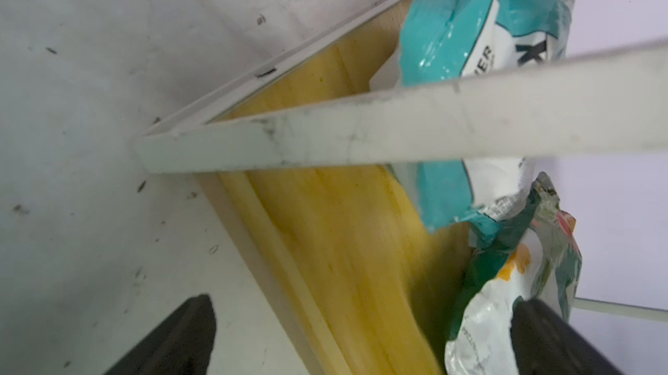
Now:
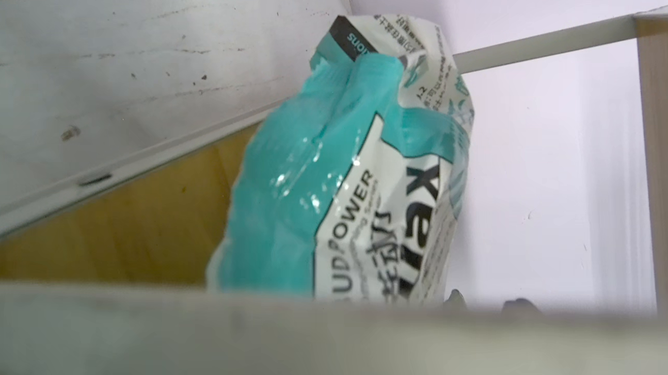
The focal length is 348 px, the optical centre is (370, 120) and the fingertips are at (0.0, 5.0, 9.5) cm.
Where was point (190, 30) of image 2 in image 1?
out of view
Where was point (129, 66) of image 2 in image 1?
out of view
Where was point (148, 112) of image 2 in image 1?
[300, 8]
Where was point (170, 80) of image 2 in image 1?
out of view
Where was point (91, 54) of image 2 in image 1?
out of view
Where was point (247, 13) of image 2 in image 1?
out of view
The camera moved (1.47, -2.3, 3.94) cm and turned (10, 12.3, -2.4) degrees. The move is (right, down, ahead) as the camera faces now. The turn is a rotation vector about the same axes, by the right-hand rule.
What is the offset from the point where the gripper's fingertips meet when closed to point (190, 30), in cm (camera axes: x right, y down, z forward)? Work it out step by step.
Match in image 1: out of view, so can't triangulate
Estimated depth: about 16.6 cm
Right of the camera: about -8.5 cm
Down from the camera: about -4.0 cm
From the fingertips = (right, down, depth) - fingertips = (-8.5, -4.0, 16.6) - (0.0, 5.0, 9.5) = (-8.5, -9.0, 7.1) cm
Would the fingertips close on that exact spot? no
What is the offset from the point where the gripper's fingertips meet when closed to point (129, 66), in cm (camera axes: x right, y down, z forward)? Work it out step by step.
Match in image 1: out of view, so can't triangulate
Estimated depth: about 13.5 cm
Right of the camera = (x - centre x) * depth / focal length = (129 - 370) * 13.5 / 348 = -9.3 cm
Down from the camera = (y - centre y) * depth / focal length = (66 - 120) * 13.5 / 348 = -2.1 cm
From the fingertips = (right, down, depth) - fingertips = (-9.3, -2.1, 13.5) - (0.0, 5.0, 9.5) = (-9.3, -7.1, 4.0) cm
Would the fingertips close on that exact spot? no
